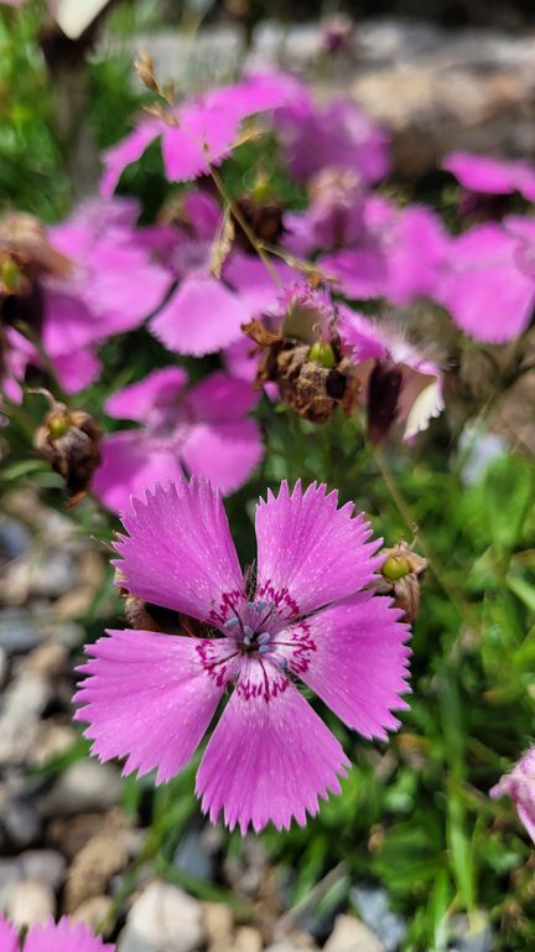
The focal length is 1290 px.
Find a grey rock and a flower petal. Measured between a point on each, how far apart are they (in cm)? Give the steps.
Grey rock: pixel (162, 922), depth ≈ 18.8 cm
Flower petal: pixel (268, 755), depth ≈ 13.1 cm
Offset across the image ≈ 4.0 cm
Depth offset = 18.8 − 13.1 = 5.7 cm
Total distance = √(offset across the image² + depth offset²) = √(4.0² + 5.7²) = 7.0 cm
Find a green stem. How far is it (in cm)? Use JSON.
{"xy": [244, 226], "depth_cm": 15.0}
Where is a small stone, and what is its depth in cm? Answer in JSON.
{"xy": [83, 790], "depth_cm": 20.7}
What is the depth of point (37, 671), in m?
0.226
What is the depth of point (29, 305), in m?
0.173
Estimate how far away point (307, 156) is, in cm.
23.6
